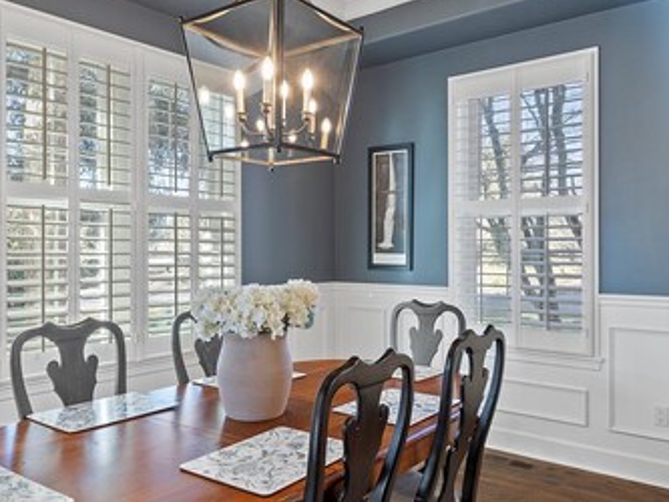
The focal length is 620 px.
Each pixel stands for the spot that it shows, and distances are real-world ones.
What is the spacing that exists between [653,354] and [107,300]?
314 cm

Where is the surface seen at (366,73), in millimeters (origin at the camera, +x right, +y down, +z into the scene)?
(256, -1427, 4962)

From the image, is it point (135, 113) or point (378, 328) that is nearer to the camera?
point (135, 113)

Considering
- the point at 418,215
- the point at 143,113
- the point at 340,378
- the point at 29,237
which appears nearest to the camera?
the point at 340,378

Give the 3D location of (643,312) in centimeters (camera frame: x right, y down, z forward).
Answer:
(181, 36, 365)

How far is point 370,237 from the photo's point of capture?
16.2 ft

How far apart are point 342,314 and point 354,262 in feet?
1.45

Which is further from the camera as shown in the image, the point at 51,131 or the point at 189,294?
the point at 189,294

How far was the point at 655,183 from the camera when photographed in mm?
3632

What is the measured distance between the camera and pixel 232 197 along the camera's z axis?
427cm

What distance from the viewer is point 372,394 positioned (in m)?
1.53

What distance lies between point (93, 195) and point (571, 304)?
9.60ft

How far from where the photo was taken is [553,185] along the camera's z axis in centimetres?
397

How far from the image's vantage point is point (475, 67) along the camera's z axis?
4.33 metres

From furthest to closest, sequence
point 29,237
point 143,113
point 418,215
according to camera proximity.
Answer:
point 418,215, point 143,113, point 29,237

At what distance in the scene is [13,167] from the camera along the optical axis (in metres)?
3.07

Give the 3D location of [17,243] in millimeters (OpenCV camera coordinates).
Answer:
(-1584, -36, 3087)

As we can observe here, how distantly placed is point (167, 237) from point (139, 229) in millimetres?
211

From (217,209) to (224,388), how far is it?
87.6 inches

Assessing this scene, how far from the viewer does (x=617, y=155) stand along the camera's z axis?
3.76 meters

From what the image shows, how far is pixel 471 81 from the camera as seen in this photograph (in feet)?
14.2

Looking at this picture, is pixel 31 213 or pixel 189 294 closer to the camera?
pixel 31 213

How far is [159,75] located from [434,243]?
7.28 feet
